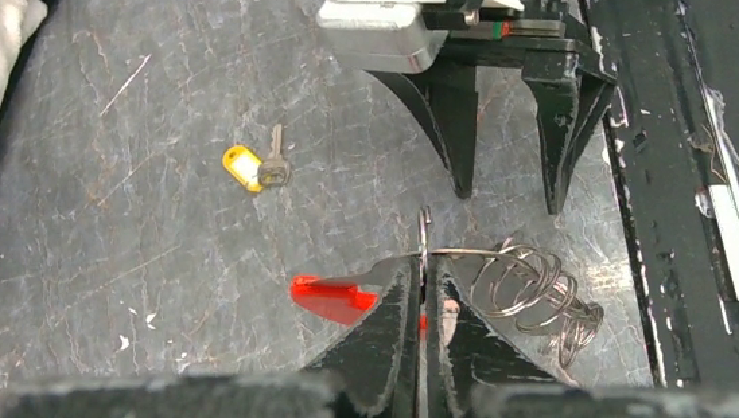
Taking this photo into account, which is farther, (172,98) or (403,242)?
(172,98)

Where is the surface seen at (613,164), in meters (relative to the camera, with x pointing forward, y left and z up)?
(0.359, -0.157, 0.028)

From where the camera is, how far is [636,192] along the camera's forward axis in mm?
343

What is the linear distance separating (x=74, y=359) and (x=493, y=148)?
0.34m

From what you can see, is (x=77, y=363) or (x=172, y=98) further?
(x=172, y=98)

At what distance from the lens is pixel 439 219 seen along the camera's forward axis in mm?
383

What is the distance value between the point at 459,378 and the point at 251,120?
41.6 cm

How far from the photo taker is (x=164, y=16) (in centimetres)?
54.8

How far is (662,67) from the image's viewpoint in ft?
1.19

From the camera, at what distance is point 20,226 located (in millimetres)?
511

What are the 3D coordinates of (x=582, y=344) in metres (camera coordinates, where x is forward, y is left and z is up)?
(0.324, -0.122, -0.078)

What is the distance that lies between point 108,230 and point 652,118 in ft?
1.34

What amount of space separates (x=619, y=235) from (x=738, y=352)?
0.292ft

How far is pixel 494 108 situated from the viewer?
0.40 m

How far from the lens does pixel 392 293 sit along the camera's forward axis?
0.12 metres

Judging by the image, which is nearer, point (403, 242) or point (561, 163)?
point (561, 163)

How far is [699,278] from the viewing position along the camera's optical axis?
1.028ft

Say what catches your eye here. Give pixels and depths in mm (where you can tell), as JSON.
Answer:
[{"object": "keyring", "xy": [426, 235]}, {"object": "yellow-headed key", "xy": [245, 167], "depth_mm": 448}]
